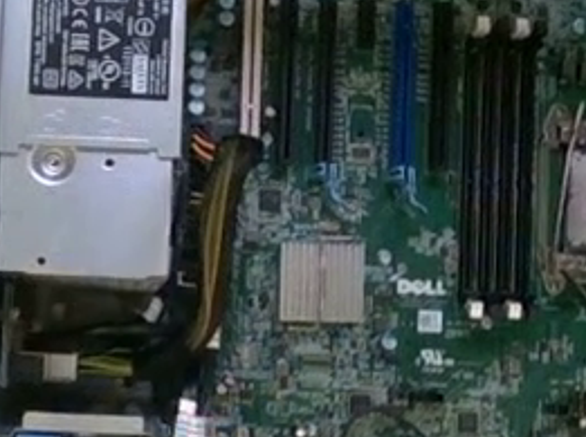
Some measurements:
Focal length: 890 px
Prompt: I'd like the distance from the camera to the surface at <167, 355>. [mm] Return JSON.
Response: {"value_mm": 394}

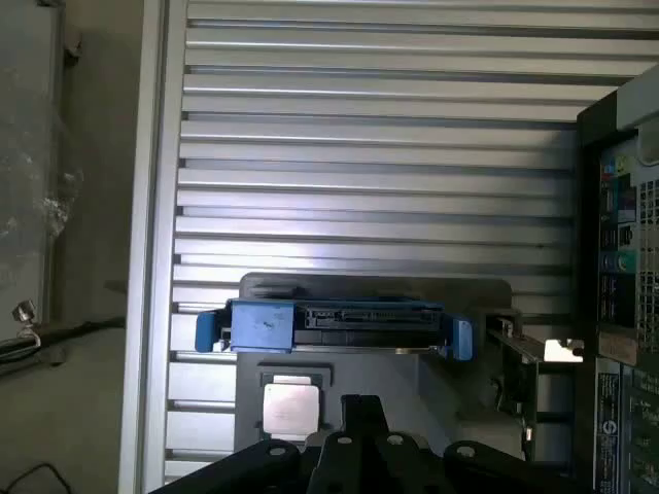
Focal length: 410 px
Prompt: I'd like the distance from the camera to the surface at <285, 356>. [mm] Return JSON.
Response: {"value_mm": 315}

